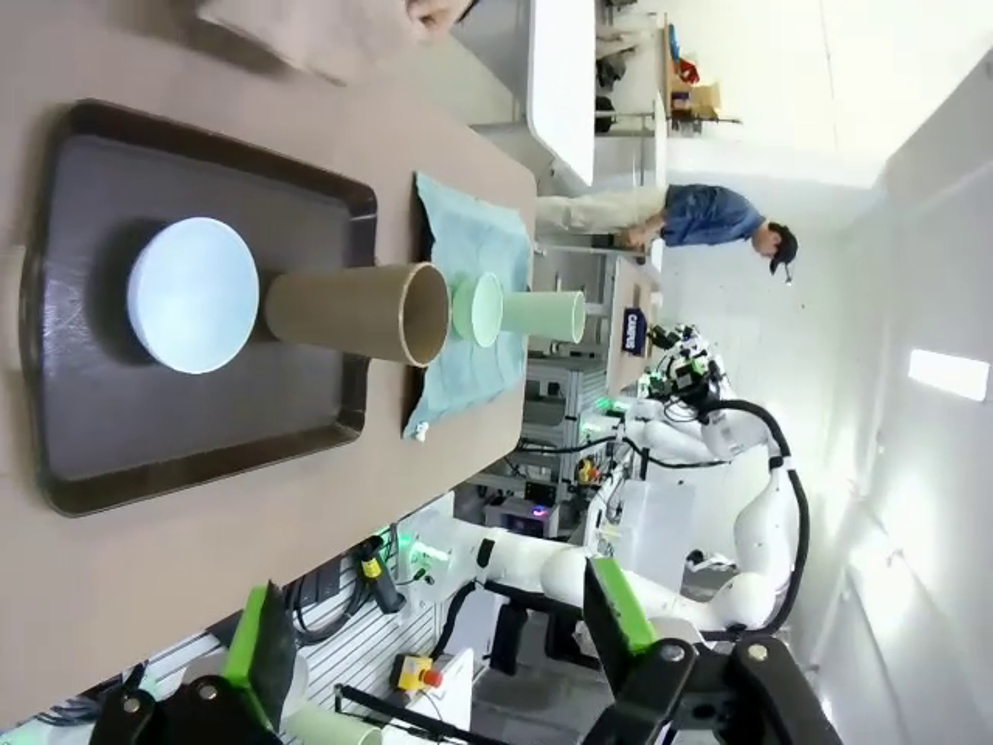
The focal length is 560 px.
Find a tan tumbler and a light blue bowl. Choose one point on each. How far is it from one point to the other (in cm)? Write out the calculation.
Tan tumbler: pixel (370, 311), depth ≈ 43.8 cm
Light blue bowl: pixel (194, 278), depth ≈ 39.0 cm
Offset across the image ≈ 13.4 cm
Depth offset = 43.8 − 39.0 = 4.8 cm
Distance = √(offset across the image² + depth offset²) = √(13.4² + 4.8²) = 14.2 cm
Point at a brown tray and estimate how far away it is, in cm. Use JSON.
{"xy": [129, 430], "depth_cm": 37.9}
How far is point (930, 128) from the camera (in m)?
2.412
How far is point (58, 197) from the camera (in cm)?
29.3
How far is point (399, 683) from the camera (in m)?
1.080
